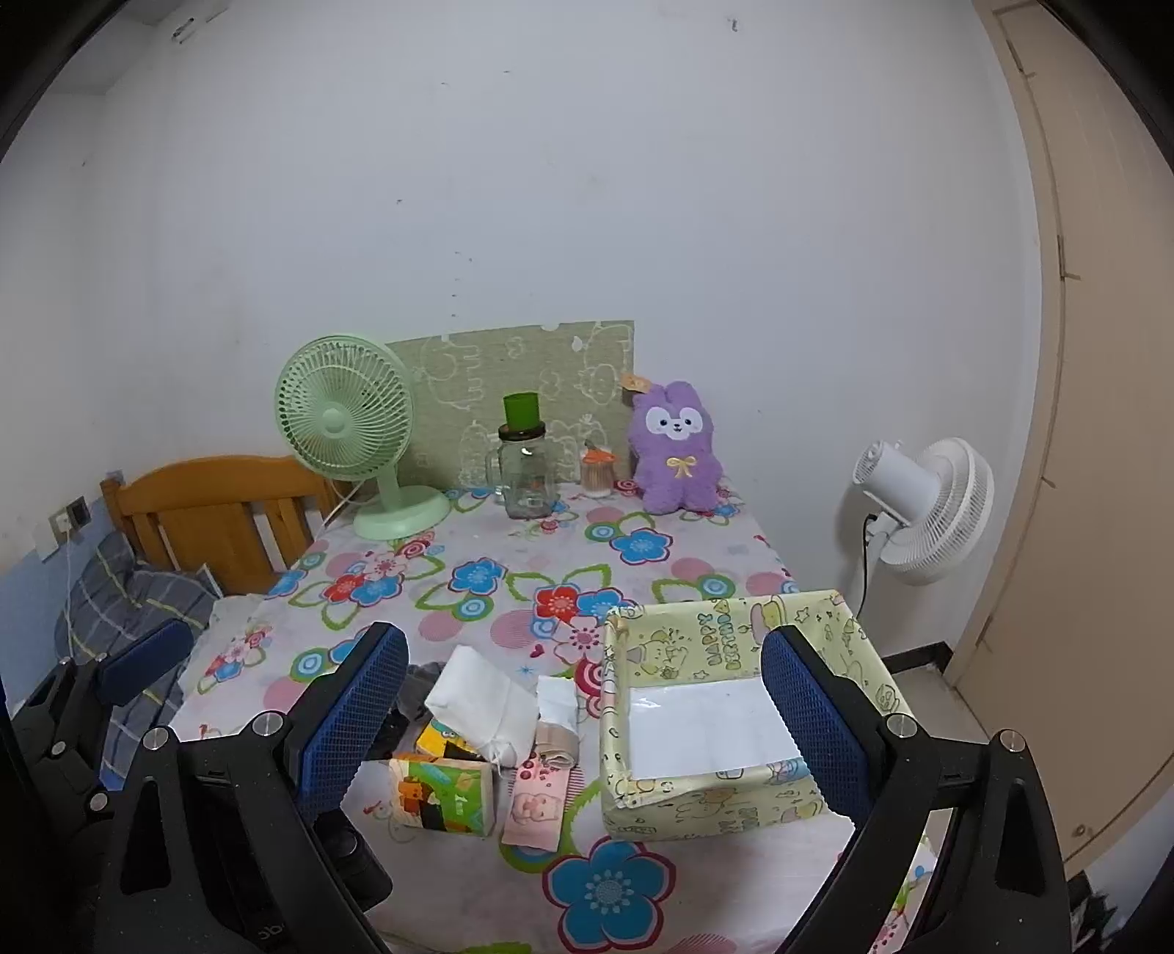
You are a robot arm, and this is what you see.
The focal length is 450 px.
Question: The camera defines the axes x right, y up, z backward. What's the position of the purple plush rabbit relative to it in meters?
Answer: (0.132, 0.102, -0.674)

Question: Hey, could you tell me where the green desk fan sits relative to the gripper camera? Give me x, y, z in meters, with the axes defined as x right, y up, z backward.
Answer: (-0.313, 0.140, -0.521)

